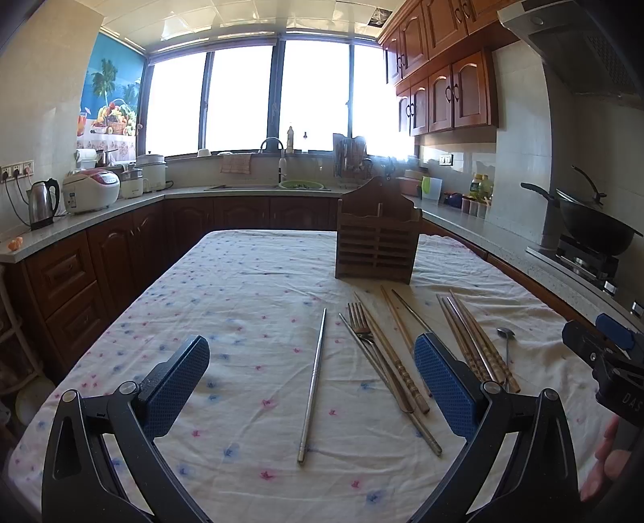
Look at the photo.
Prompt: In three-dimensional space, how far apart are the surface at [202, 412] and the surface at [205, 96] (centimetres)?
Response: I'd say 243.2 centimetres.

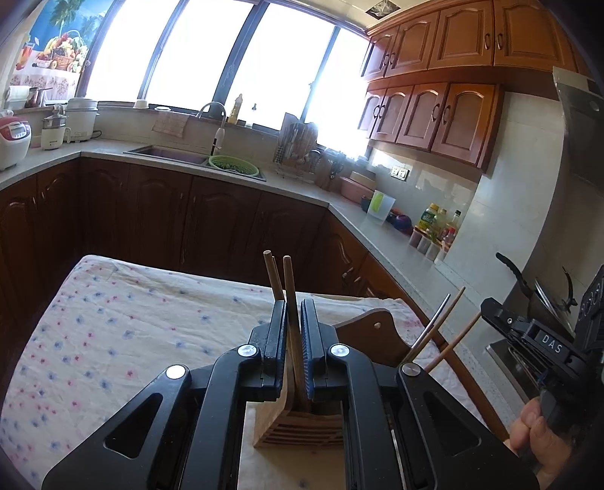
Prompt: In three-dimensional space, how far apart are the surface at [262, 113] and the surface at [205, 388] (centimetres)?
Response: I'd say 184.4 centimetres.

